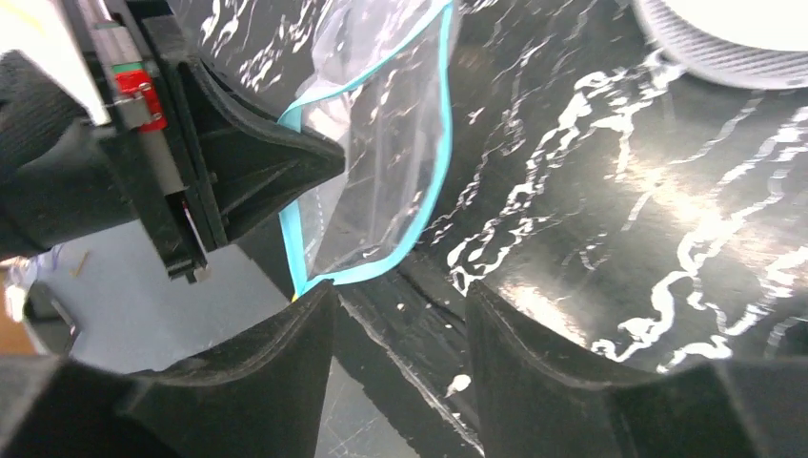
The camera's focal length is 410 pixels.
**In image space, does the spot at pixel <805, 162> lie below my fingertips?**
no

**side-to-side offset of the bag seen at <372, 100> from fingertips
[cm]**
2.8 left

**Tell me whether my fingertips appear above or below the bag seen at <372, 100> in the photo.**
below

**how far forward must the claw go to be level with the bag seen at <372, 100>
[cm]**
29.9

